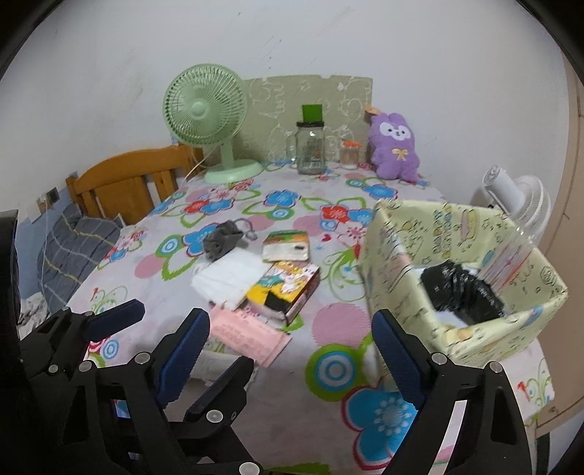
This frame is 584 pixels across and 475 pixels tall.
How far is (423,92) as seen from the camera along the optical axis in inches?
18.39

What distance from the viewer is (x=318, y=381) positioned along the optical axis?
6.56 inches

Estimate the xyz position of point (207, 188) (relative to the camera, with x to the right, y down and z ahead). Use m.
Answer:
(-0.214, -0.162, 0.543)

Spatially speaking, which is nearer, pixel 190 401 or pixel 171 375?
pixel 171 375

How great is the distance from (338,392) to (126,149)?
1041mm

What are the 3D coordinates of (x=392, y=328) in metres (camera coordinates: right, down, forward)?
(0.046, 0.035, 0.090)

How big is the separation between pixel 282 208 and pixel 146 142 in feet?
2.252

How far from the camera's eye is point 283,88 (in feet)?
1.778

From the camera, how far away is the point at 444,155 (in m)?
0.574

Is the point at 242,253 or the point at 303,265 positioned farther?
the point at 242,253

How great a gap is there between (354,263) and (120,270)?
367 mm

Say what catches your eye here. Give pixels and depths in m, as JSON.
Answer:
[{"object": "patterned box", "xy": [394, 278], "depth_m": 0.145}]

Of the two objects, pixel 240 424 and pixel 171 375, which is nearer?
pixel 171 375

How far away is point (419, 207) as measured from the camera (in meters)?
0.199

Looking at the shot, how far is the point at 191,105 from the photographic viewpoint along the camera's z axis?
1.278ft

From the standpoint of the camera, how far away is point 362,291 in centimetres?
24.4

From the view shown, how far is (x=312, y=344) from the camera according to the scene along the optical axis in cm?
19.7

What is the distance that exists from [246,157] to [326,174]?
293 millimetres
